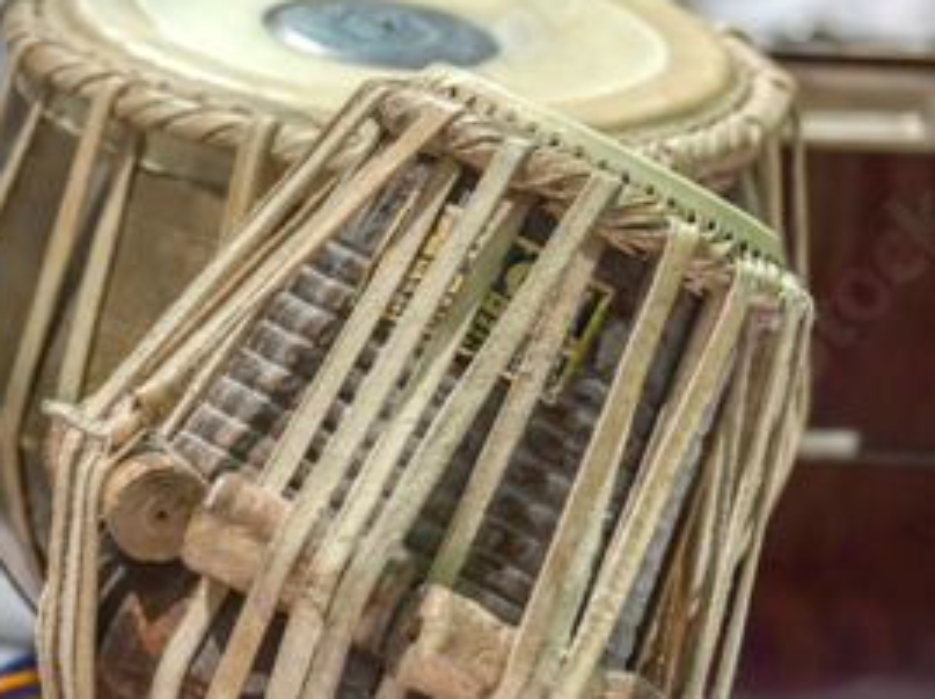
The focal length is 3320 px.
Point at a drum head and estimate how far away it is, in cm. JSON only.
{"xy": [387, 19], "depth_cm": 100.6}
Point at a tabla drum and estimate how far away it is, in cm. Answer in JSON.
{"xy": [231, 116], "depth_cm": 94.3}
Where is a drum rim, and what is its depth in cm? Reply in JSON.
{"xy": [297, 130], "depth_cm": 94.1}
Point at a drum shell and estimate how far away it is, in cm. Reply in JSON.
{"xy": [161, 220], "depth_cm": 96.7}
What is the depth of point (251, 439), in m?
0.882
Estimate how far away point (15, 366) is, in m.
0.989
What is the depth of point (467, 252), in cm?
88.3
